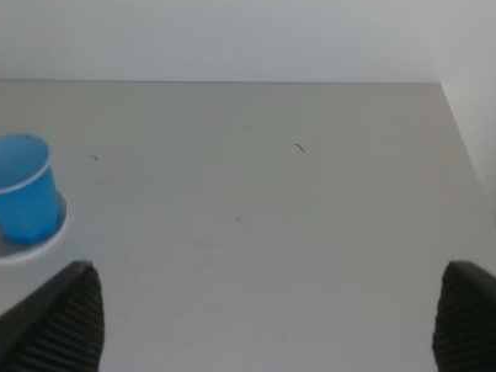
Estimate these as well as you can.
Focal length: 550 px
With respect to the gripper tips, the lateral displacement of the cup at pixel x=11, y=186 is 7 inches left.
For the fingertips to be even with the cup at pixel x=11, y=186, the arm must advance 11 inches.
